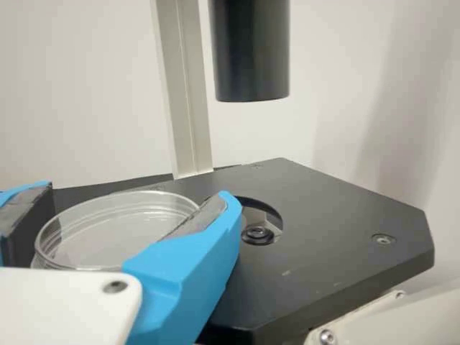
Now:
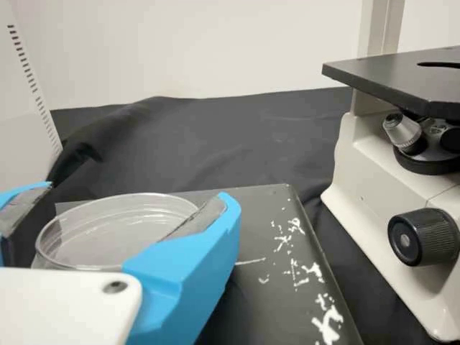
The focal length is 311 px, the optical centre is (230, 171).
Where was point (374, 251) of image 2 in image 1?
out of view
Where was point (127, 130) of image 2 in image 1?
out of view
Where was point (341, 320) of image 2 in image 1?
out of view
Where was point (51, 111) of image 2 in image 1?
out of view
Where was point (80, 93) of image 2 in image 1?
out of view
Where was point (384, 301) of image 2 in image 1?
out of view
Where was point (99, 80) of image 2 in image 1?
out of view
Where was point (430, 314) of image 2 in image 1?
out of view
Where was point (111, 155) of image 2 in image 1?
out of view
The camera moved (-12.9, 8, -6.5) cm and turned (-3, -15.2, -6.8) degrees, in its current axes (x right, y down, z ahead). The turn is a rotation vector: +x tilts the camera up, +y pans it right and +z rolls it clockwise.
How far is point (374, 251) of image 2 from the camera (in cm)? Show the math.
In image 1: out of view, so can't triangulate
Depth by eye ≈ 31.7 cm
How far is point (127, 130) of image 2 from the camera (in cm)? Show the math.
In image 1: out of view, so can't triangulate
Depth by eye ≈ 70.5 cm
